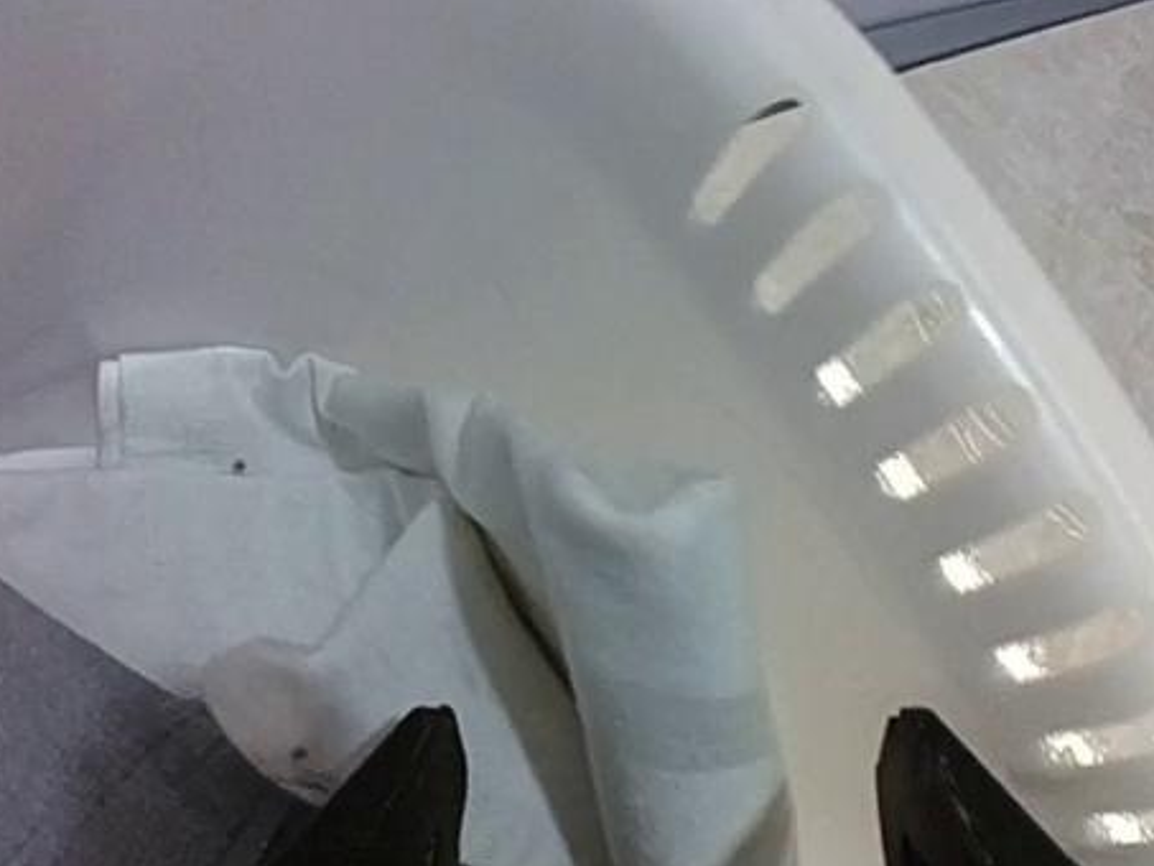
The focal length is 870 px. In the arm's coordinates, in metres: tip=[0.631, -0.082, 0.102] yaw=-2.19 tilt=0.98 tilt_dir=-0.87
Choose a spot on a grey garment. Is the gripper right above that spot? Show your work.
Grey garment: pixel (44, 793)
Going straight down, the gripper lands at: (510, 747)
Gap right in the picture ≈ -0.087 m
Gap up in the picture ≈ -0.019 m
Picture right, in the arm's axes = (cos(yaw), sin(yaw)) = (cos(-2.19), sin(-2.19)) = (-0.580, -0.814)
Picture up, in the arm's axes = (-sin(yaw), cos(yaw)) = (0.814, -0.580)
Move = gap right * picture right + gap up * picture up = -0.087 * (-0.580, -0.814) + (-0.019) * (0.814, -0.580) = (0.035, 0.082) m
Goal = tip + move = (0.631, -0.082) + (0.035, 0.082) = (0.666, 0.000) m
Distance to move = sqrt(0.035^2 + 0.082^2) = 0.089 m
Lined up (within 0.02 m)? 0.089 >= 0.02, so no
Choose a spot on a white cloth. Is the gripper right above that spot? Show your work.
White cloth: pixel (263, 538)
Going straight down, the gripper lands at: (510, 747)
Gap right in the picture ≈ -0.060 m
Gap up in the picture ≈ 0.042 m
Picture right, in the arm's axes = (cos(yaw), sin(yaw)) = (cos(-2.19), sin(-2.19)) = (-0.580, -0.814)
Picture up, in the arm's axes = (-sin(yaw), cos(yaw)) = (0.814, -0.580)
Move = gap right * picture right + gap up * picture up = -0.060 * (-0.580, -0.814) + 0.042 * (0.814, -0.580) = (0.069, 0.024) m
Goal = tip + move = (0.631, -0.082) + (0.069, 0.024) = (0.700, -0.058) m
Distance to move = sqrt(0.069^2 + 0.024^2) = 0.073 m
Lined up (within 0.02 m)? 0.073 >= 0.02, so no
